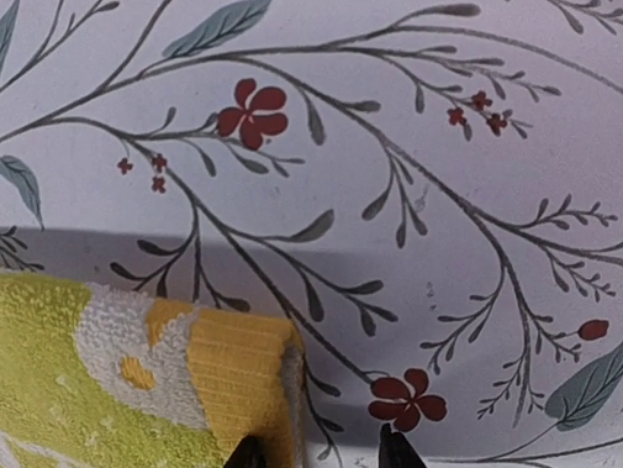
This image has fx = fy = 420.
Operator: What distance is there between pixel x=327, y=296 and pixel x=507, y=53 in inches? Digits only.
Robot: 2.6
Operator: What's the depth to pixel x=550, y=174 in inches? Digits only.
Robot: 3.1
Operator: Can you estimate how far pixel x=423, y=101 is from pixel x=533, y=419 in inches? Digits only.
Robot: 3.2
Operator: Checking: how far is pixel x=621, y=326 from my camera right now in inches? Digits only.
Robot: 3.2
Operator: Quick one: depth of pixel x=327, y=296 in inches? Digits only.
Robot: 3.6
